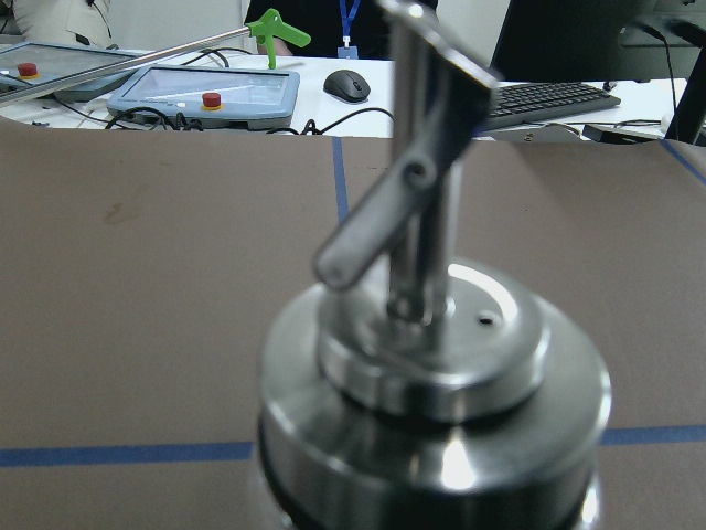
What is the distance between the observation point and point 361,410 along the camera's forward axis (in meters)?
0.142

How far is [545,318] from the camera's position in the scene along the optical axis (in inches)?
6.29

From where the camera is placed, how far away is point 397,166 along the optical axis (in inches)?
5.06

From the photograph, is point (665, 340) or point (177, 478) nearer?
point (177, 478)

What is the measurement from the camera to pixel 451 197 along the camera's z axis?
0.441ft

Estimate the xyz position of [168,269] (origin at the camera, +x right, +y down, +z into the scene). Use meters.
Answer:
(-0.137, 0.005, 0.375)

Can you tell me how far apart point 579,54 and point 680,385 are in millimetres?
524

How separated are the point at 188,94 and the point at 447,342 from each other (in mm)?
852

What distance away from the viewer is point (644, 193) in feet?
1.729

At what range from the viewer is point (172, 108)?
2.650 feet

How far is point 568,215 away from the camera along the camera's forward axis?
18.92 inches

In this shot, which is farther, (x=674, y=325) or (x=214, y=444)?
(x=674, y=325)

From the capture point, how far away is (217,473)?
0.252 metres

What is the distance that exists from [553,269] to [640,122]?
74.5cm

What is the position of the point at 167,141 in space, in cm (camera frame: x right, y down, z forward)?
(-20.1, -13.0, 54.7)

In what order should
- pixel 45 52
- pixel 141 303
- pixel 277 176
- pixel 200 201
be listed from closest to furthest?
pixel 141 303 → pixel 200 201 → pixel 277 176 → pixel 45 52

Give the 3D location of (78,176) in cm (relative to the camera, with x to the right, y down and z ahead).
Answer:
(-25.7, -8.1, 47.5)

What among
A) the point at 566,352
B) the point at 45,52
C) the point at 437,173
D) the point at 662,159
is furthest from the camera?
the point at 45,52

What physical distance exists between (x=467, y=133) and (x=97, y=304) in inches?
11.84

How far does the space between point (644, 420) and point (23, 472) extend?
0.333 m

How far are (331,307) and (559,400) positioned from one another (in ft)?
0.234

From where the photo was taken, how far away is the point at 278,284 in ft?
1.217

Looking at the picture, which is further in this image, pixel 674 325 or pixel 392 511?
pixel 674 325
